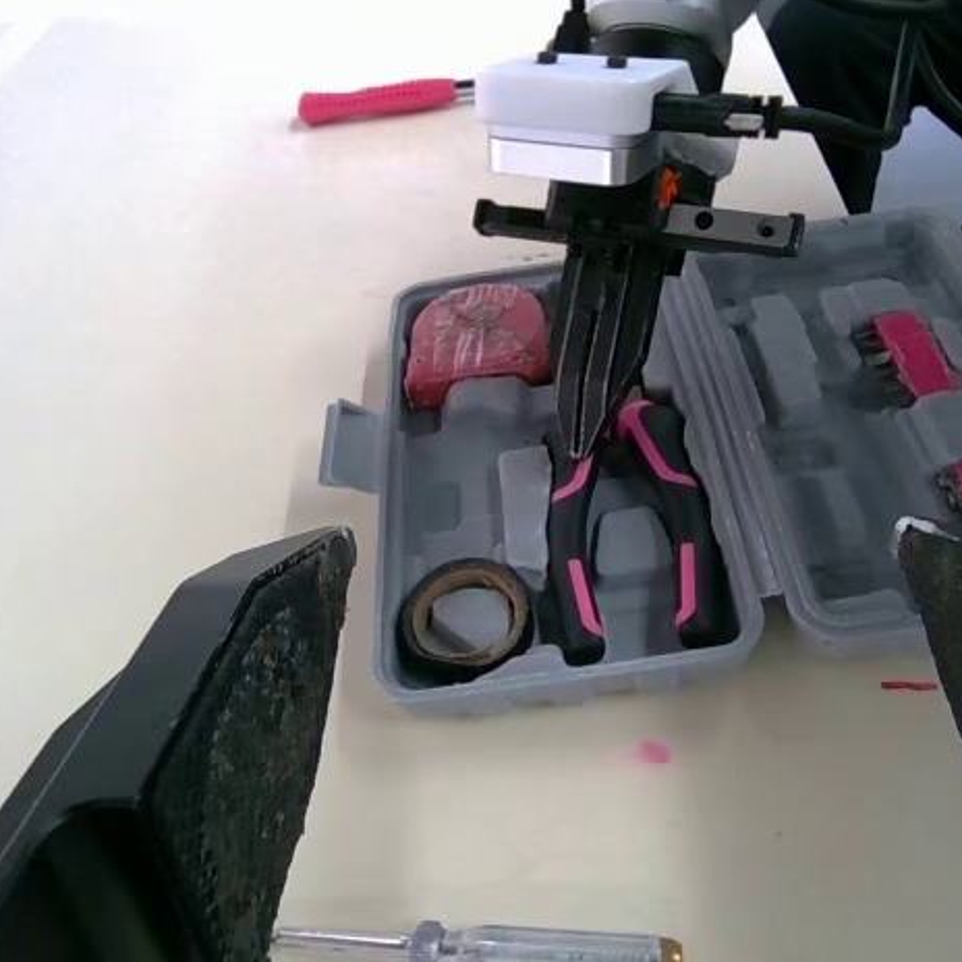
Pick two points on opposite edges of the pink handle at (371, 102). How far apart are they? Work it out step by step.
Real span ≈ 10.0 cm
Edges: (298, 111), (455, 92)
Span in the image = sqrt((455 - 298)^2 + (111 - 92)^2) = 158 px
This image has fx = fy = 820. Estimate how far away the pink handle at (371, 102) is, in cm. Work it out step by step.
Depth = focal length * real span / span in the image = 820 * 10.0 / 158 = 51.9 cm
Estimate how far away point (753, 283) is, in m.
0.354
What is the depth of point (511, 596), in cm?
25.5
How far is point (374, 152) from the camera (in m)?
0.489
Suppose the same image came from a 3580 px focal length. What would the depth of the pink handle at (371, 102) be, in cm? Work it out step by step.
Depth = focal length * real span / span in the image = 3580 * 10.0 / 158 = 226.6 cm
